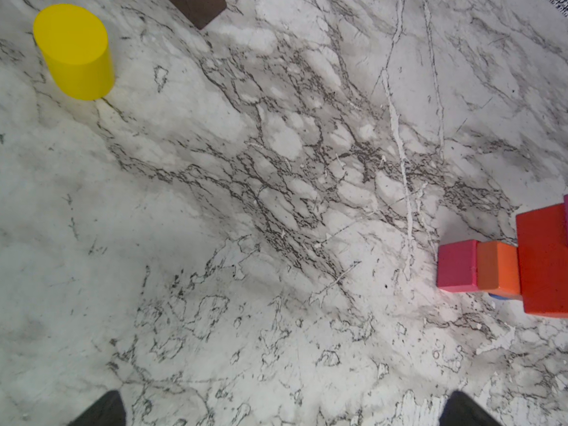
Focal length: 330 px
### Would cropping away the right half of the photo leave the yellow cylinder at [73, 56] in it?
Yes

### Placing a thin print of this photo face down on a lightbox and looking down through the paper, which side would the yellow cylinder at [73, 56] appear on: right or left?
Right

